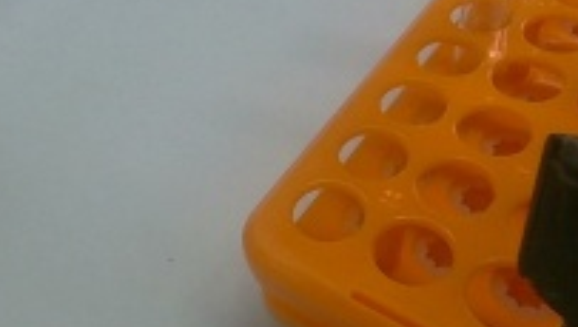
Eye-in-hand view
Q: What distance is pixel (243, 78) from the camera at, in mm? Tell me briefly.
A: The camera is separated from pixel (243, 78) by 271mm.
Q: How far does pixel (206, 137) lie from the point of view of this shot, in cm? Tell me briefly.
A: Along the camera's viewing axis, pixel (206, 137) is 24.9cm out.
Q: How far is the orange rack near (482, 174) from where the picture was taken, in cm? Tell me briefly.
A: The orange rack near (482, 174) has a depth from the camera of 16.6cm.
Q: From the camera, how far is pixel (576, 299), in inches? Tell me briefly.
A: In this image, the depth of pixel (576, 299) is roughly 3.4in.
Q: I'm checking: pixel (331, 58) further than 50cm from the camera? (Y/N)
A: N
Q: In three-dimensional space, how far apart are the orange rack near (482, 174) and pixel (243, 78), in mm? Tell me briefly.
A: The orange rack near (482, 174) and pixel (243, 78) sit about 131mm from each other.
